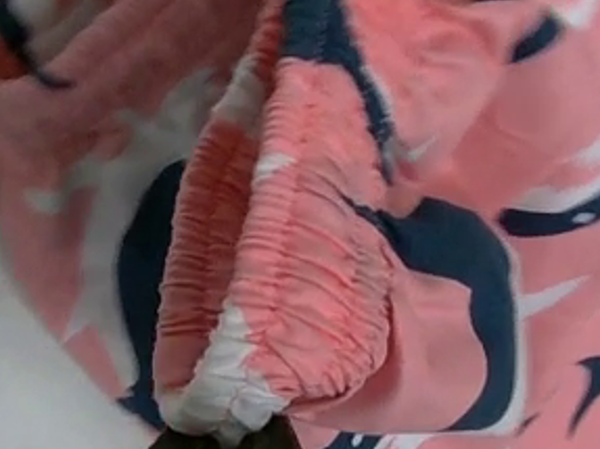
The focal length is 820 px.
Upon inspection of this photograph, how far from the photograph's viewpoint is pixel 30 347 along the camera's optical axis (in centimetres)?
25.1

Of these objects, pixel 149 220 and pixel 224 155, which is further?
pixel 149 220

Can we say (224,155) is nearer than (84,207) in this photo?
Yes

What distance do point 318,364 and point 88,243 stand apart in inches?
4.54

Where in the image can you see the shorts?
[429, 188]

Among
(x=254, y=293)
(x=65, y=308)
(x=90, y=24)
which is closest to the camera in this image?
(x=254, y=293)

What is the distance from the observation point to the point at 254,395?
119 mm

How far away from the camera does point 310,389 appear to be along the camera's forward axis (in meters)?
0.134

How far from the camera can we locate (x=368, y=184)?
0.158 metres

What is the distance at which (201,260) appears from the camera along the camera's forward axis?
139 mm

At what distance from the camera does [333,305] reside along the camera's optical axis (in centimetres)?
14.4

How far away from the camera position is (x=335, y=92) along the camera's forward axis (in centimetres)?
15.6

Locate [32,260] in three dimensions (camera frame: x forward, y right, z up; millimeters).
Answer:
(232, -77, -10)

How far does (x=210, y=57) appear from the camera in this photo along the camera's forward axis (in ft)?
0.691

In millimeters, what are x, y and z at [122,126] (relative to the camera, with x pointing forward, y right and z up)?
(217, -47, 25)

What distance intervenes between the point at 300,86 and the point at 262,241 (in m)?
0.031

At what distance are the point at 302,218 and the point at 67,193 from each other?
0.343 ft
